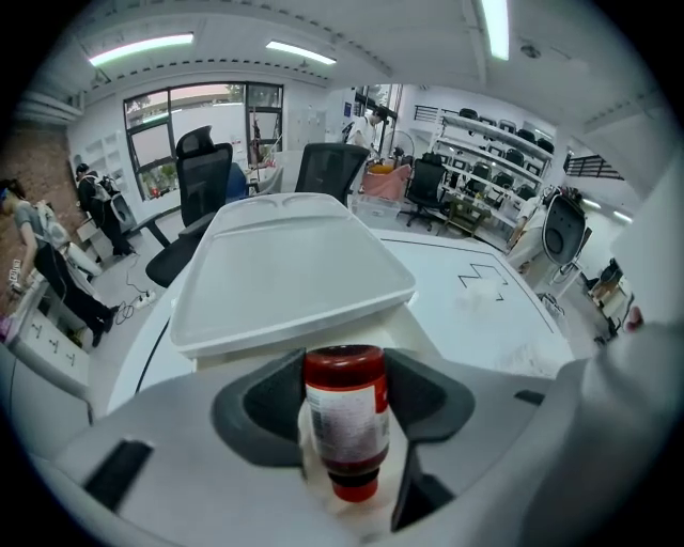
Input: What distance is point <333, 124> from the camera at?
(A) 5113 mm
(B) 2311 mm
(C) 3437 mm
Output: (C)
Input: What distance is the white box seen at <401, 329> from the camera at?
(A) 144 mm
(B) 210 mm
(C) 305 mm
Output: (A)
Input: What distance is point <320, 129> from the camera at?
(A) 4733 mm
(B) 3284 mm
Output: (B)
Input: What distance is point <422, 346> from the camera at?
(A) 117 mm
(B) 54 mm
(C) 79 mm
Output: (A)
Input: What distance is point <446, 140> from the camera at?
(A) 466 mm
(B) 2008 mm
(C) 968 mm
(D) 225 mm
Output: (B)
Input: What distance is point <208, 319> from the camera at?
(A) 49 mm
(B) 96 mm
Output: (B)
